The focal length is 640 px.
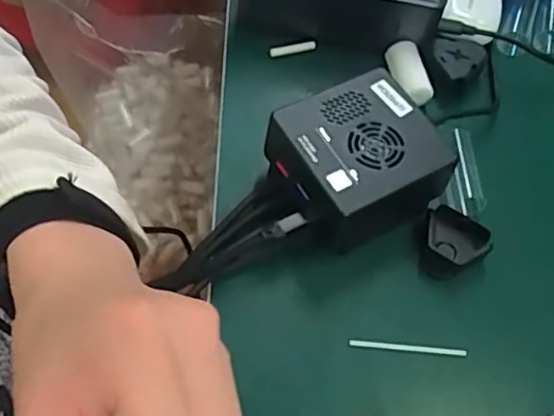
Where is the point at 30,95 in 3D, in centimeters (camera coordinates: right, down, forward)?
(-12.1, -5.6, 31.8)

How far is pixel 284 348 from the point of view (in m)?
0.32

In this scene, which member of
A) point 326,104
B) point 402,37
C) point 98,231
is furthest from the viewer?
point 402,37

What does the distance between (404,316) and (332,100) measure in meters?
0.12

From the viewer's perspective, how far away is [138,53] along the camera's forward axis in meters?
0.77

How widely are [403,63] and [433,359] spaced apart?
0.19m

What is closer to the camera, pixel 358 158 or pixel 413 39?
pixel 358 158

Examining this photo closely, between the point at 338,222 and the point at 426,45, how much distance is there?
0.484 feet

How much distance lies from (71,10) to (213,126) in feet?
1.06

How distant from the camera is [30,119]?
0.948 feet

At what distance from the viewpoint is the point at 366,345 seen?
32.6cm

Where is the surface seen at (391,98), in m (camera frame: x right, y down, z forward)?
(0.063, -0.059, 0.348)

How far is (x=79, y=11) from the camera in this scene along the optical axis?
792mm

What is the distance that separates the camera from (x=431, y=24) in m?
0.41

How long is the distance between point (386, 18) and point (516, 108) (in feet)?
0.34

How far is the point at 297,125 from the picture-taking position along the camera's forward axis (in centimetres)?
33.4

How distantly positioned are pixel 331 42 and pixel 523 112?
0.14 m

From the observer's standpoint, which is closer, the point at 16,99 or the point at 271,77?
the point at 16,99

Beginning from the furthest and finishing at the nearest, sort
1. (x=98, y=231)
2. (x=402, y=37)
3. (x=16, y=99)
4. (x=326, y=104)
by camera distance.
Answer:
(x=402, y=37)
(x=326, y=104)
(x=16, y=99)
(x=98, y=231)

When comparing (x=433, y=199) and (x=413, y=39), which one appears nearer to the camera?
(x=433, y=199)

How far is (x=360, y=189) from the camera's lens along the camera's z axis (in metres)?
0.32

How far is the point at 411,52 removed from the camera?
41.5 cm

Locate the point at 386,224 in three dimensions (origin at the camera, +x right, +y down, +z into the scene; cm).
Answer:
(6.2, 0.9, 35.9)
